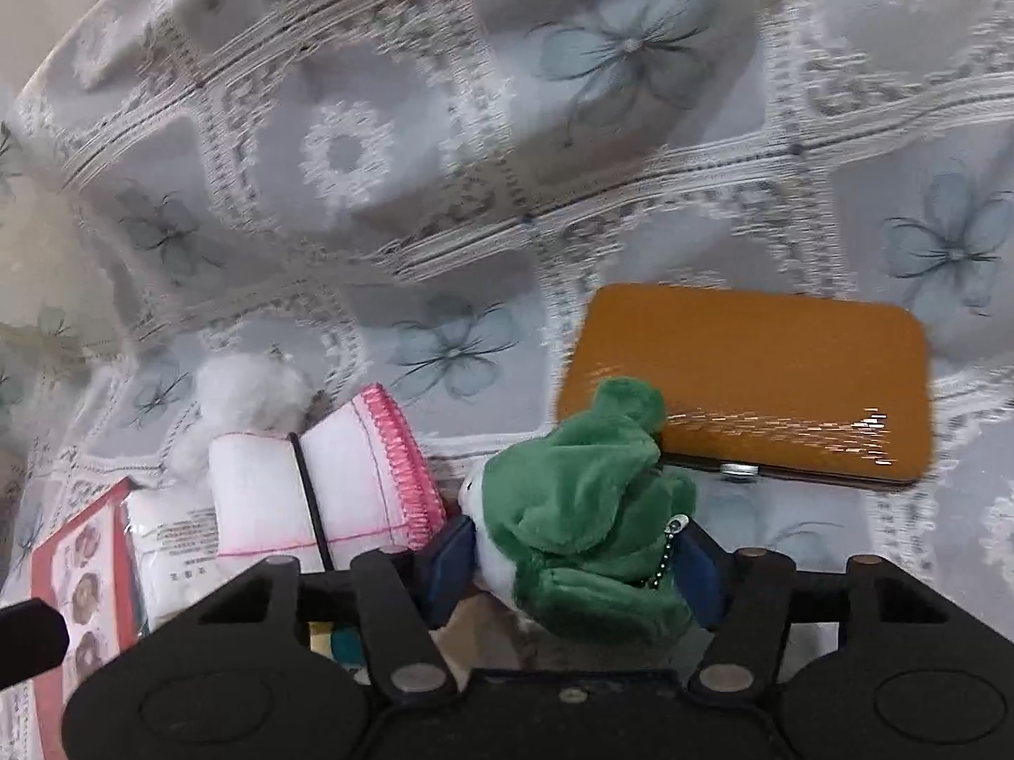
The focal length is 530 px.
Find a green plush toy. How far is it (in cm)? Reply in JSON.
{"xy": [591, 499], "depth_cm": 12.3}
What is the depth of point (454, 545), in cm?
12.1
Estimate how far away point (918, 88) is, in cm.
13.6
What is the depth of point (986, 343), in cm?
16.5
